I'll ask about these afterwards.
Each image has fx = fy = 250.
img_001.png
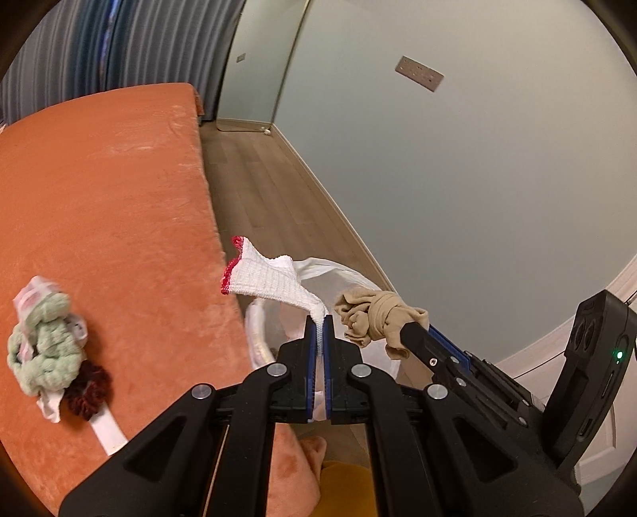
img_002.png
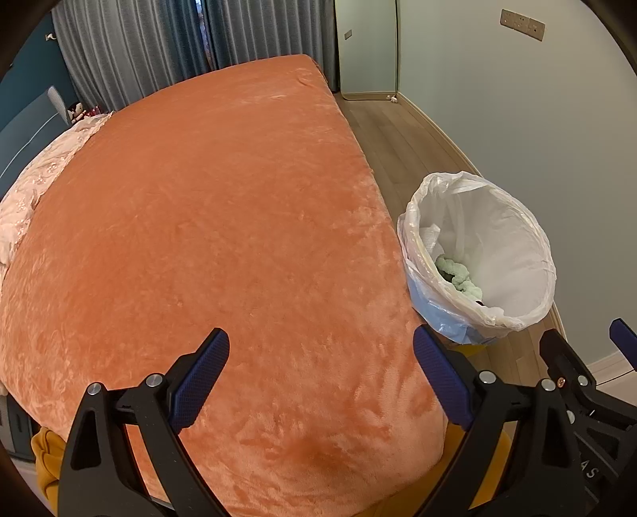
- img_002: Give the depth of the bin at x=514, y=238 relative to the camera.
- about 32.3cm
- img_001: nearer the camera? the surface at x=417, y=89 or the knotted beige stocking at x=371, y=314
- the knotted beige stocking at x=371, y=314
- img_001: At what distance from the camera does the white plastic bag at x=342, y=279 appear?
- about 44.6cm
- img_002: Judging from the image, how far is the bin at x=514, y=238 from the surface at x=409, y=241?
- about 24.2cm
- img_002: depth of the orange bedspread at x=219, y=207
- about 35.7cm
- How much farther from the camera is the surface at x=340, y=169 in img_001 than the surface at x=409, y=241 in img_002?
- 102.9cm
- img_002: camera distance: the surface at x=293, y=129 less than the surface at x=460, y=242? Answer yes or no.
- no
